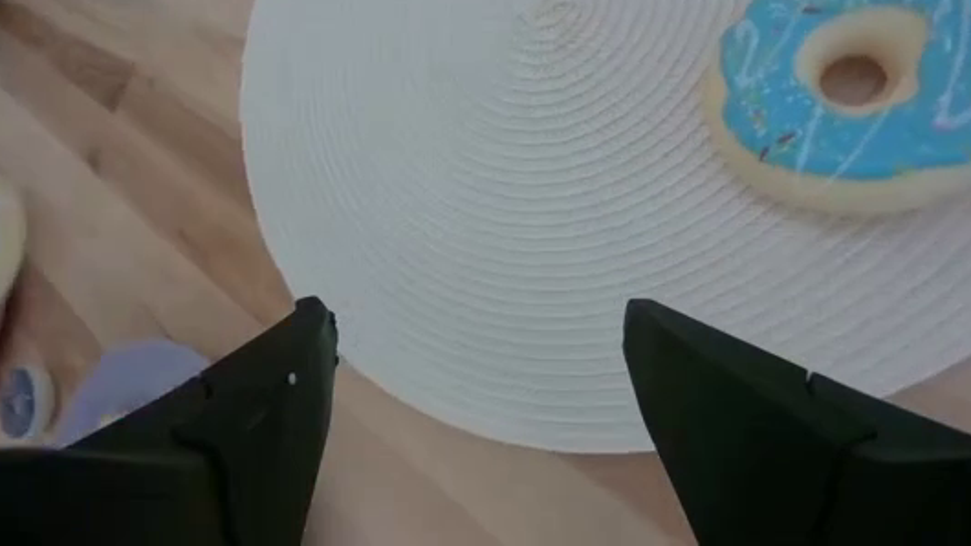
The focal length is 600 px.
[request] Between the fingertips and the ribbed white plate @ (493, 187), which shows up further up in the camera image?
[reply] The ribbed white plate @ (493, 187).
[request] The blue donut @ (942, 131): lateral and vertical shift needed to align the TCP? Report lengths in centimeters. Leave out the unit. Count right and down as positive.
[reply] 12.4, -2.2
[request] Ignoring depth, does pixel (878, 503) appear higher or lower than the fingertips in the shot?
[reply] Lower.
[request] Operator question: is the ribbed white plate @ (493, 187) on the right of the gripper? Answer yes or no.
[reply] Yes.
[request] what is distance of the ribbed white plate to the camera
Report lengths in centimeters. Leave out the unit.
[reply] 25.6
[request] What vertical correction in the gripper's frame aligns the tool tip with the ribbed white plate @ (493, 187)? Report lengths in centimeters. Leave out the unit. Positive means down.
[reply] 2.2
